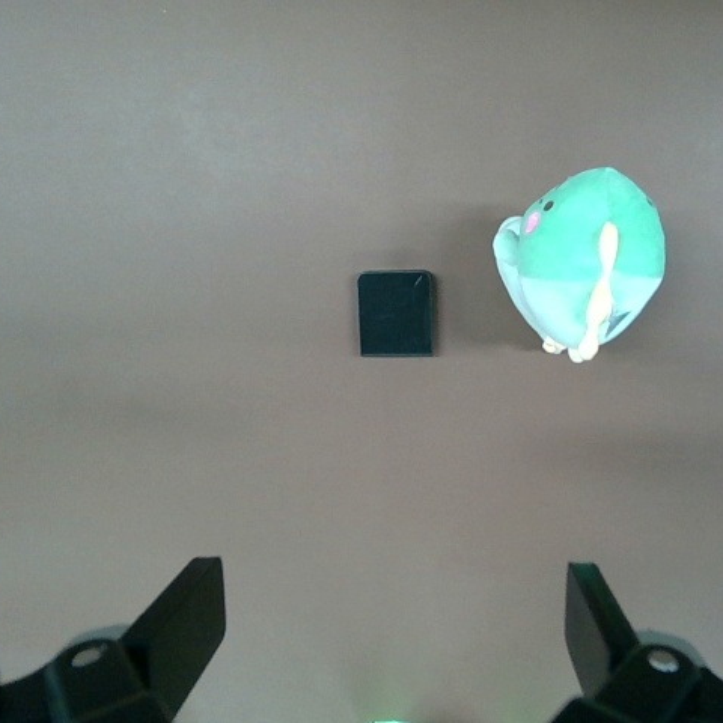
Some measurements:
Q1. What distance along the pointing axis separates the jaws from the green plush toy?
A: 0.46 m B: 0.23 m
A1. B

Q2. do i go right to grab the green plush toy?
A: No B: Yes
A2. B

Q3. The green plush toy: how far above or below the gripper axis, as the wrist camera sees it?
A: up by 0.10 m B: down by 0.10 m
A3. A

